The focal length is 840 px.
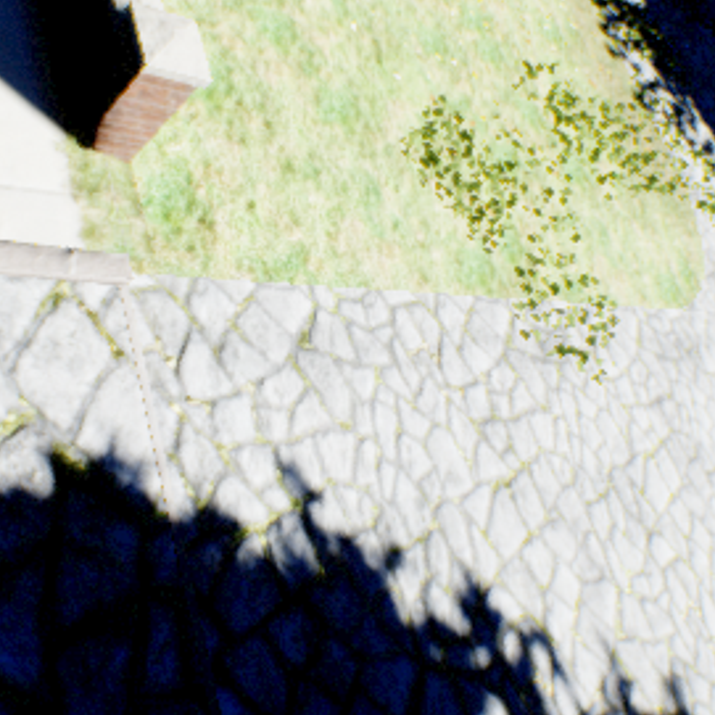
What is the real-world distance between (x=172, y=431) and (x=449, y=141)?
4.91 m

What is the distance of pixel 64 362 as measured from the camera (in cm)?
451

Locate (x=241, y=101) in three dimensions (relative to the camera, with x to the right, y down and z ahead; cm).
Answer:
(-93, -203, 647)

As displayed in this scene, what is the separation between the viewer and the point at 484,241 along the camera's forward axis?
8.10 meters

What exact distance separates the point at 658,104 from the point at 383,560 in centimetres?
1054

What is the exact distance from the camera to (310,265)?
6.25m

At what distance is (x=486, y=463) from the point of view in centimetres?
676

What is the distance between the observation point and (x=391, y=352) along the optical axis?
6505 mm

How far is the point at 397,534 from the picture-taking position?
578 centimetres

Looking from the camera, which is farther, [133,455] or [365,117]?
[365,117]

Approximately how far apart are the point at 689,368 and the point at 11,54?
8166 millimetres

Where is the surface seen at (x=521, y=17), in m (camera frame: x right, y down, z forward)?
(2.19, -4.63, 11.23)

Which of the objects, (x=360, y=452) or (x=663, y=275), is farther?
(x=663, y=275)

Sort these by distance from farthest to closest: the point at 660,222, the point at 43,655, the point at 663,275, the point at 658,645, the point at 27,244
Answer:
1. the point at 660,222
2. the point at 663,275
3. the point at 658,645
4. the point at 27,244
5. the point at 43,655

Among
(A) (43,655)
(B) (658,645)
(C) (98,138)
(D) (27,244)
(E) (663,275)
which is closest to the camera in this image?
(A) (43,655)

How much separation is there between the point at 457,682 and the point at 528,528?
1.54 m

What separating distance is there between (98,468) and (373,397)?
7.51 feet

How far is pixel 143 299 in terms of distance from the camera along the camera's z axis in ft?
16.6

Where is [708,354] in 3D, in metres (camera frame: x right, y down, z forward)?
(4.29, -0.07, 10.69)

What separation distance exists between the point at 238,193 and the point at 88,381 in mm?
2057

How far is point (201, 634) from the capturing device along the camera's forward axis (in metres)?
4.49

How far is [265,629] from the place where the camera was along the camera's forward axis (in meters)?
4.78

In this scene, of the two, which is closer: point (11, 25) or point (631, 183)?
point (11, 25)
